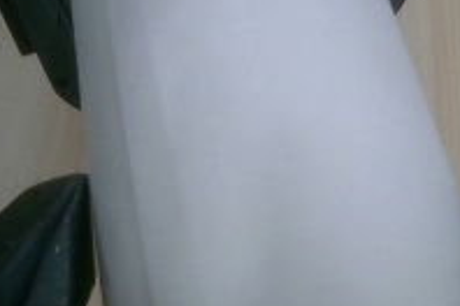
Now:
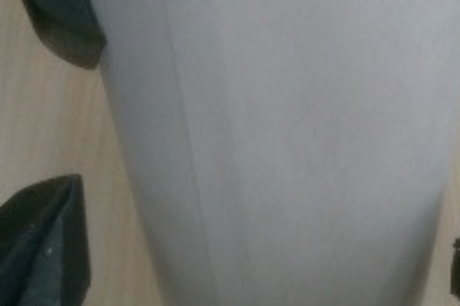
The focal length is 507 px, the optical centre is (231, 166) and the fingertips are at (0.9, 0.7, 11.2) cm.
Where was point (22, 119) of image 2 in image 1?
[4, 57]
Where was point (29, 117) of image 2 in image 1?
[12, 55]
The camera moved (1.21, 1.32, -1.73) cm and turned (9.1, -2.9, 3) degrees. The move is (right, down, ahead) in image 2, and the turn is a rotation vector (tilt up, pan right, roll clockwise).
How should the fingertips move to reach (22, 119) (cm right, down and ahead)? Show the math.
In image 1: (4, 57)
Lens distortion: small
Without the rotation = (4, 57) rotated by (-9.1, 2.9, -3) degrees = (35, 151)
Disparity in y = 151 - 119 = 32 px
Pixels from centre = 151 - 166 = -15 px
Depth = (focal length · move down - pixels from centre · move ahead) / disparity = (507 · 1.32 - (-15) · (-1.73)) / 32 = (669.24 - 25.95) / 32 = 643.29 / 32 = 20.1 cm
Right of the camera = (x - centre x) · depth / focal length = (22 - 231) · 20.1 / 507 = -8.3 cm
Down from the camera = (y - centre y) · depth / focal length = (119 - 166) · 20.1 / 507 = -1.9 cm
From the fingertips = (right, down, depth) - fingertips = (-8.3, -1.9, 20.1) - (0.9, 0.7, 11.2) = (-9.2, -2.6, 8.9) cm
If I closed now, would that point be between the fingertips? no
